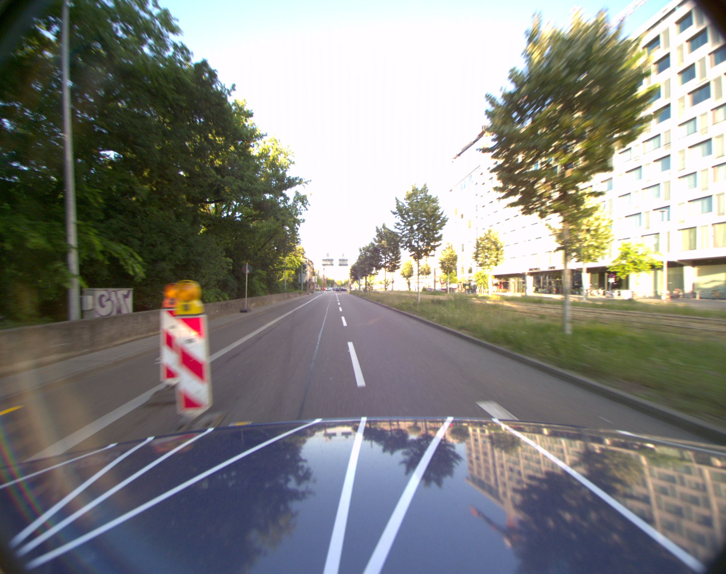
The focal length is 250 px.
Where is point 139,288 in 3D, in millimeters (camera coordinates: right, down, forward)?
(-7944, -51, 9000)

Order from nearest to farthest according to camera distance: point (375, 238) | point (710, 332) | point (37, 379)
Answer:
1. point (37, 379)
2. point (710, 332)
3. point (375, 238)

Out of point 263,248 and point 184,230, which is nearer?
point 184,230

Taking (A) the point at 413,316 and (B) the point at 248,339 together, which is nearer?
(B) the point at 248,339

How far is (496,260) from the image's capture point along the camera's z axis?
26.1 metres

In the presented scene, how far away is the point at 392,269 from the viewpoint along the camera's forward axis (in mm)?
25116

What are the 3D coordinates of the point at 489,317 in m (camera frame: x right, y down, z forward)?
(4.99, 1.12, 10.20)

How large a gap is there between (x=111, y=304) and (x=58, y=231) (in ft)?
7.78

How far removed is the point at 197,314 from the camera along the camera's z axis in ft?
34.5

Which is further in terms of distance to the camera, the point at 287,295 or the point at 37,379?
the point at 287,295

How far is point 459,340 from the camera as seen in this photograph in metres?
6.95

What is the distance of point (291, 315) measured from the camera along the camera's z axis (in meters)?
14.9

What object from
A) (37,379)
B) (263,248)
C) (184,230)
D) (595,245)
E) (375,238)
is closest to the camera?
(37,379)

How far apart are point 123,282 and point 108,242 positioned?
183 centimetres

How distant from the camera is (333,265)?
4980 centimetres

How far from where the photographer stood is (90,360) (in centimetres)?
586

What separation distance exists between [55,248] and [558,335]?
11855 mm

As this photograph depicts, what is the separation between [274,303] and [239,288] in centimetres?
542

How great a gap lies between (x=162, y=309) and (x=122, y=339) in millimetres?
3078

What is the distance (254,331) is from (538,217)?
9684 mm

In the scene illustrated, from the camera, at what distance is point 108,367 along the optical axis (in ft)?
17.8

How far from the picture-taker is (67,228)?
6.06 metres

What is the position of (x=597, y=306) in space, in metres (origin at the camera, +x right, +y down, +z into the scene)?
(12.98, 0.93, 14.23)
